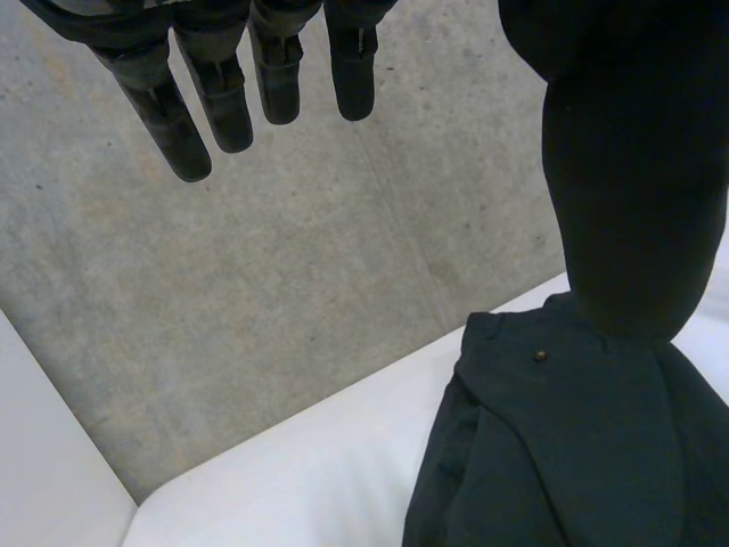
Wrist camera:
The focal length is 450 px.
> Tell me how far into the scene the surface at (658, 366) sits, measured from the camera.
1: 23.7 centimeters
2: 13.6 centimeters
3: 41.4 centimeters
3
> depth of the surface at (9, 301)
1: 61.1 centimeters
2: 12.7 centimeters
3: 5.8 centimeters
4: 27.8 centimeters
1
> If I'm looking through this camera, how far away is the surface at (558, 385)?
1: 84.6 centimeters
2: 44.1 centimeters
2
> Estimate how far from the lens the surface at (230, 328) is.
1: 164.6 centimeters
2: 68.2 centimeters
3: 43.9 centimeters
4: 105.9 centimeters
2
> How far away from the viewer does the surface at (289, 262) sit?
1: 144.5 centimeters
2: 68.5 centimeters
2
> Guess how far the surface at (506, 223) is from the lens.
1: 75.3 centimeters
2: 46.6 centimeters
1
